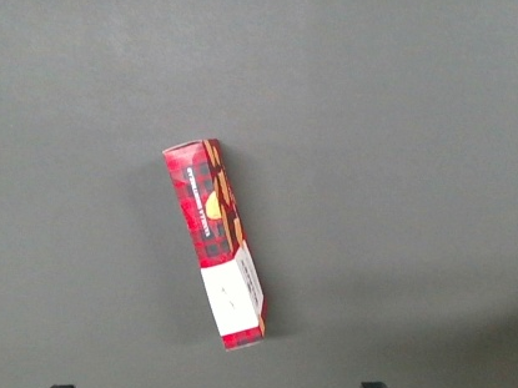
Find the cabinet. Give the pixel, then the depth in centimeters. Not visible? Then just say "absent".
absent

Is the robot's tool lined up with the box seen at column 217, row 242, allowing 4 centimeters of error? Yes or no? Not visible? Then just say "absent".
Yes

